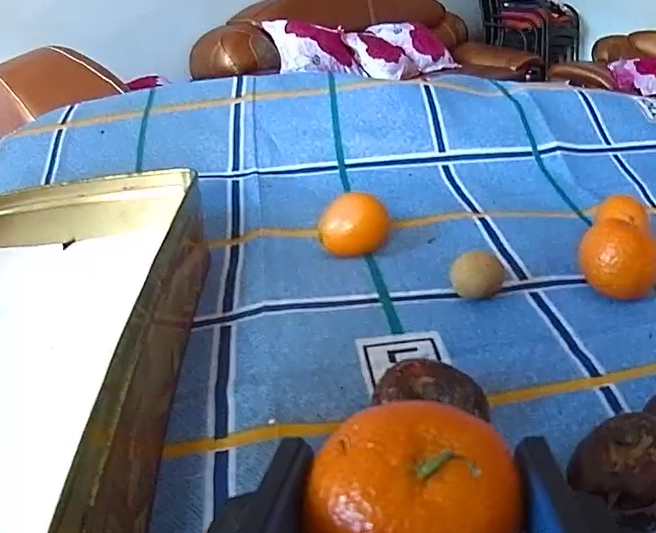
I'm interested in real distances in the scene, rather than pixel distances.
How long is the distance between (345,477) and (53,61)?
1.464 m

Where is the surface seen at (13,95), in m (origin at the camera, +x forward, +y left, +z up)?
(1.107, 0.816, 0.448)

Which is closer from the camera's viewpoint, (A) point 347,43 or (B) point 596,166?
(B) point 596,166

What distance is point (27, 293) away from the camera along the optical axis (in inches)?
10.47

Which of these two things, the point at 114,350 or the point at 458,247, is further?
the point at 458,247

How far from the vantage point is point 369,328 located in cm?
23.4

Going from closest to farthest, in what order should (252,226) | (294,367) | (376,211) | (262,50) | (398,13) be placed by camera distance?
(294,367)
(376,211)
(252,226)
(262,50)
(398,13)

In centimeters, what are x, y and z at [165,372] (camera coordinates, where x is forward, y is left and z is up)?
(19.8, 6.5, -4.0)

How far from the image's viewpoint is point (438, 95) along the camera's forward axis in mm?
406

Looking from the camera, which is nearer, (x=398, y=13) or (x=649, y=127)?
(x=649, y=127)

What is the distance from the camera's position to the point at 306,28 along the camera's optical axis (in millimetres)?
2387

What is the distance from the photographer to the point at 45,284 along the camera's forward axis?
0.273 m

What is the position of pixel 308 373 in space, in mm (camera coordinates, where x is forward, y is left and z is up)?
(210, 8, -43)

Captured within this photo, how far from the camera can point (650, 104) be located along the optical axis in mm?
425

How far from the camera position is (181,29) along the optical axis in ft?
8.109

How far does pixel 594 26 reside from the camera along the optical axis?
3486mm

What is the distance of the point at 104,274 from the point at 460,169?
0.851 ft

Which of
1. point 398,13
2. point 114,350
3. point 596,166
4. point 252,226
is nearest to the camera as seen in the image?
point 114,350

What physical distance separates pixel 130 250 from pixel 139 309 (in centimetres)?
13.0

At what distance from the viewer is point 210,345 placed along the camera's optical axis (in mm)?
232

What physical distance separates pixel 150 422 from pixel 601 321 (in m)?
0.209

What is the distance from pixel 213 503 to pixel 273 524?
0.087m

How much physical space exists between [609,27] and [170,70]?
3250 mm
